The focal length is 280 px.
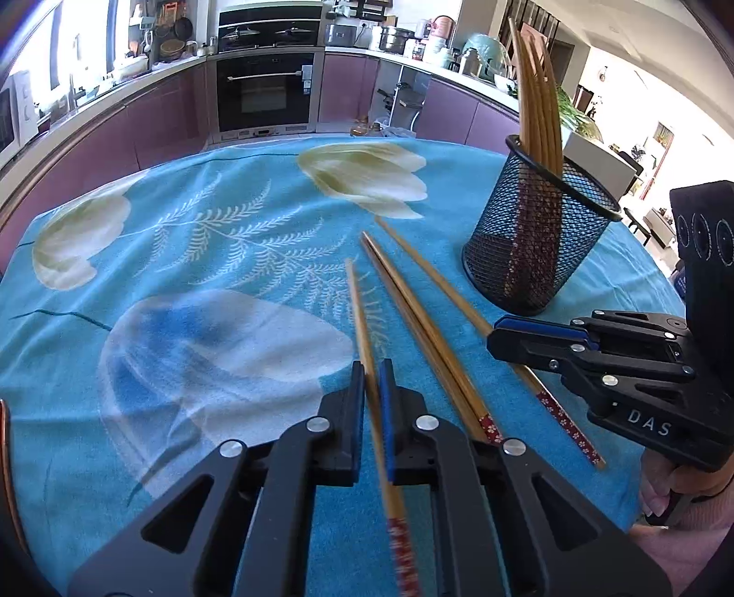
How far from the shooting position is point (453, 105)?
3.144 ft

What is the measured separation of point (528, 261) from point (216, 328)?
184 mm

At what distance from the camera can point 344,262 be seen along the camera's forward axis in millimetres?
180

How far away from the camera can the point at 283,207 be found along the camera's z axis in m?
0.204

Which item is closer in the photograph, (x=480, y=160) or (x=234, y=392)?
(x=234, y=392)

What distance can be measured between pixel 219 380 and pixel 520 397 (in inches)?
6.34

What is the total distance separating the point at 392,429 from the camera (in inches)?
3.10

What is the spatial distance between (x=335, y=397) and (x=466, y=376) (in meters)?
0.078

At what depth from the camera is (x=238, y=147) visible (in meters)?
0.234

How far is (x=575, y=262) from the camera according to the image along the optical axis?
144 mm

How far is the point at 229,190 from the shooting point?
0.651 feet

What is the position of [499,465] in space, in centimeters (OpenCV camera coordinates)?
(3.6, 4.7, 6.2)

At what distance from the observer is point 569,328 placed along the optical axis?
12.1 cm

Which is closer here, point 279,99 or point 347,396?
point 347,396

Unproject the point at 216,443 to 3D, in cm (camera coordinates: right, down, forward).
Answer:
(-6.8, 6.5, 10.0)

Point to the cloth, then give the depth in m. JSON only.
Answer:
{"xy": [183, 276], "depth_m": 0.150}

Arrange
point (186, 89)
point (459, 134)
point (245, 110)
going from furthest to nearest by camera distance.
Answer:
point (245, 110)
point (186, 89)
point (459, 134)

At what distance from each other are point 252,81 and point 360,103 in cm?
92.1
